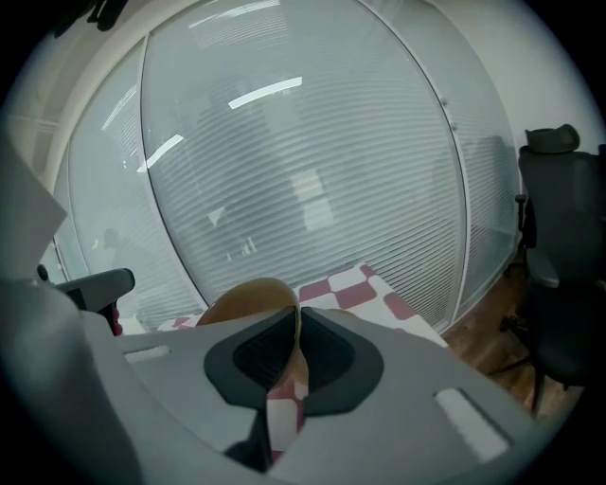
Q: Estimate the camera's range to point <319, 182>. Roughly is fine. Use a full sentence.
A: Point <319, 182> sits 14 in from the camera.
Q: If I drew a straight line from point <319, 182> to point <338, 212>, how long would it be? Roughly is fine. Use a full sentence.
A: The distance separating point <319, 182> and point <338, 212> is roughly 4 in.
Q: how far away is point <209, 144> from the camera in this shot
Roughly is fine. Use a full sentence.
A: From where the picture was taken, point <209, 144> is about 12 in away.
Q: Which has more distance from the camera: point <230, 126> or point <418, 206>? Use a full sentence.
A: Measured from the camera, the farther of point <418, 206> and point <230, 126> is point <418, 206>.
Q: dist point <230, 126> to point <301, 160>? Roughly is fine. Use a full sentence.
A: From point <230, 126> to point <301, 160> it is 9 in.
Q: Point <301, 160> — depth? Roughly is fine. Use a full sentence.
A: The camera sees point <301, 160> at a depth of 13 in.
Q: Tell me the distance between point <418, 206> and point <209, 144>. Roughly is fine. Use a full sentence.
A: The vector from point <418, 206> to point <209, 144> has a length of 26 in.
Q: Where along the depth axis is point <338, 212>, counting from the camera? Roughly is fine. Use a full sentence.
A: In this image, the depth of point <338, 212> is roughly 15 in.
